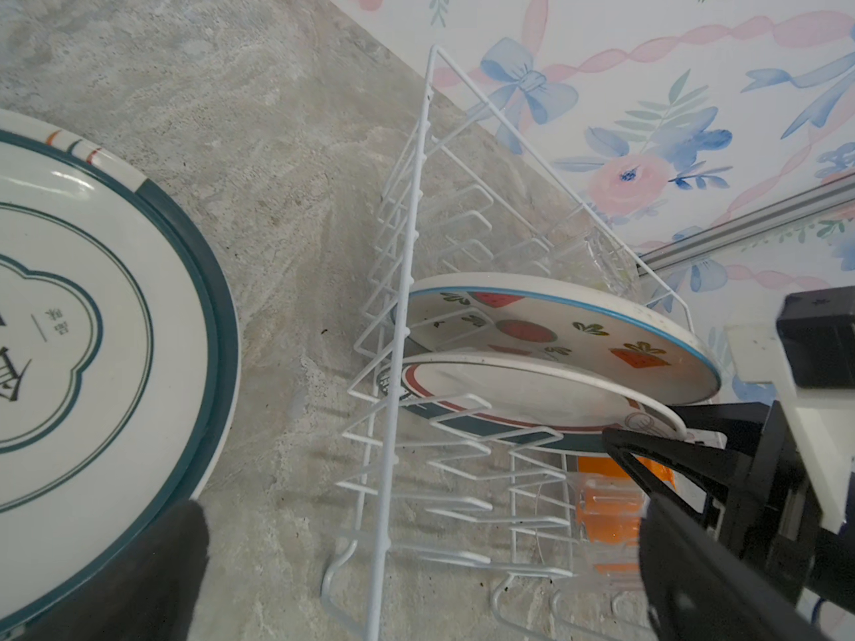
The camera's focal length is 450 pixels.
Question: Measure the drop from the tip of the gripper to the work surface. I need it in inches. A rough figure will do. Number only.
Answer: 7

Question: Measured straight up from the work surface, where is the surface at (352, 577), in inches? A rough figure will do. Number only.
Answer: 0

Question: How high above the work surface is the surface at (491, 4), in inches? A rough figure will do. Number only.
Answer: 4

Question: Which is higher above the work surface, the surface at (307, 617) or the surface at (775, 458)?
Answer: surface at (775, 458)

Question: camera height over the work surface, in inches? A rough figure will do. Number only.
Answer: 10

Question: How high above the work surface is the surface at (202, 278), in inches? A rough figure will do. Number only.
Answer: 1

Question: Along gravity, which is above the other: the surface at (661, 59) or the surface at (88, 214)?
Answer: surface at (661, 59)

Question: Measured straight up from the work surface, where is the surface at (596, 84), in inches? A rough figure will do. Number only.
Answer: 5

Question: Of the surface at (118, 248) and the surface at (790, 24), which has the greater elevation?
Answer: surface at (790, 24)

